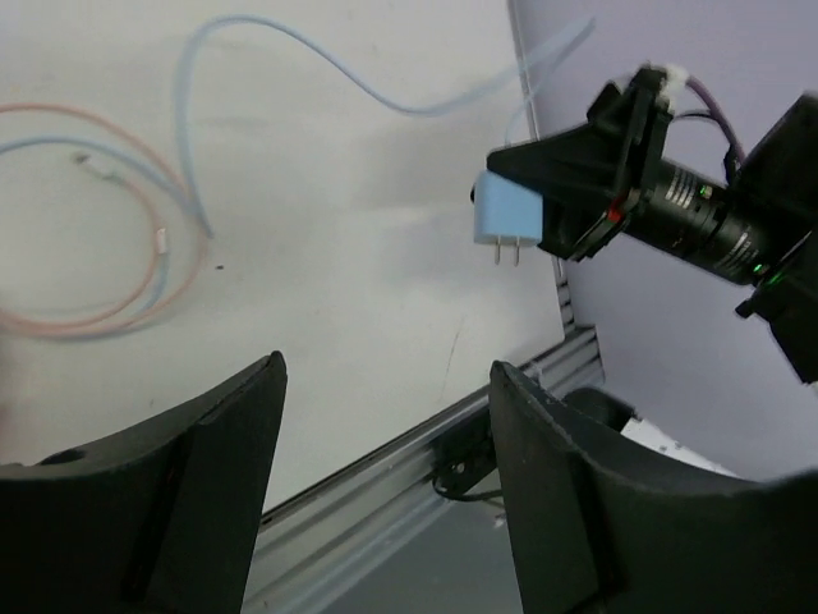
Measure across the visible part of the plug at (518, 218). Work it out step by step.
True size: about 4.5 cm
Edge pixels: (474, 218), (542, 218)
Size in the image = 542 - 474 = 68 px
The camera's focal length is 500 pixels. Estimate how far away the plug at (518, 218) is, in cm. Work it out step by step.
Distance from the camera = focal length * true size / size in the image = 500 * 4.5 / 68 = 33.1 cm
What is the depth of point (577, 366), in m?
0.740
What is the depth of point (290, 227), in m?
0.414
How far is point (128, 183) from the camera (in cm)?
32.8
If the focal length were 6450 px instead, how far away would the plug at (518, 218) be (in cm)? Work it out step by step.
Distance from the camera = focal length * true size / size in the image = 6450 * 4.5 / 68 = 426.8 cm
